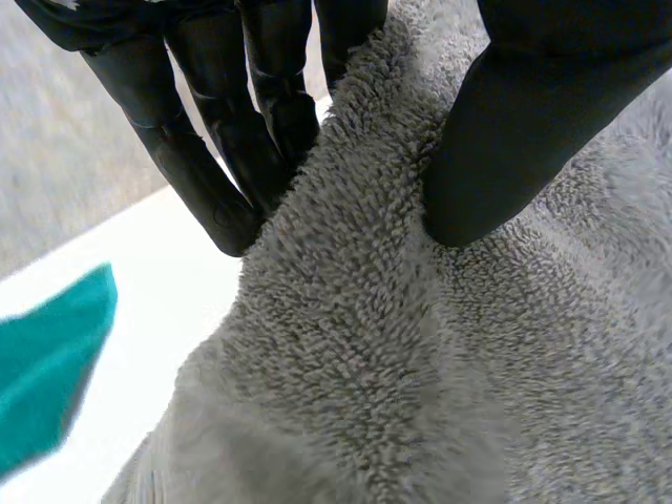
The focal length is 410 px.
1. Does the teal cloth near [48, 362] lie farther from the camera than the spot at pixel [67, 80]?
nope
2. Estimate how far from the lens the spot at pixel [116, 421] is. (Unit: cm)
26.2
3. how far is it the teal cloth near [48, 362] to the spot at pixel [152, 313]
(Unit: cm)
8.2
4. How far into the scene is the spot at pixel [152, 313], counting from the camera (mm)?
346
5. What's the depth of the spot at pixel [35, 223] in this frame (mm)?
543
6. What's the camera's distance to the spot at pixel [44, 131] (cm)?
51.5
